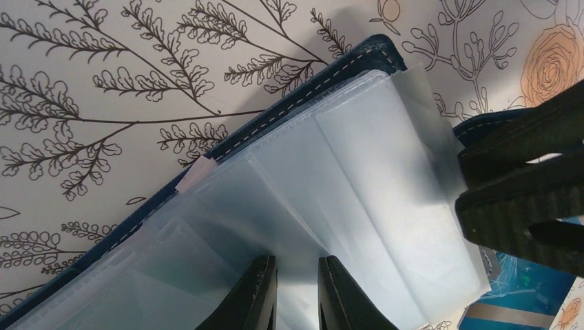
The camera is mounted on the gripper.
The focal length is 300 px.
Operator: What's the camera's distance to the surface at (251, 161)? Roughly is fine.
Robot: Estimated at 8 centimeters.
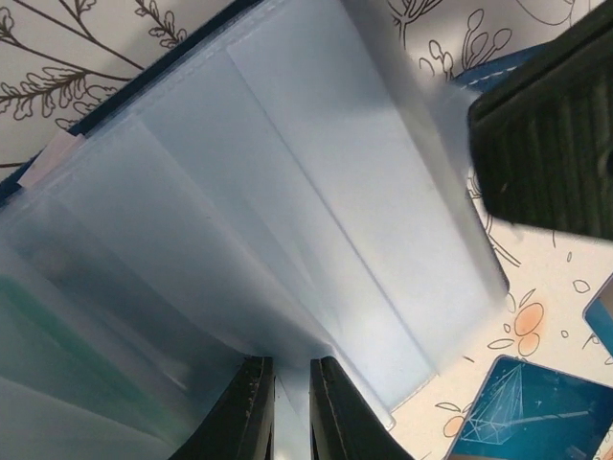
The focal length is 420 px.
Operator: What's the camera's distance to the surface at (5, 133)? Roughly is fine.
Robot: Estimated at 7 centimeters.
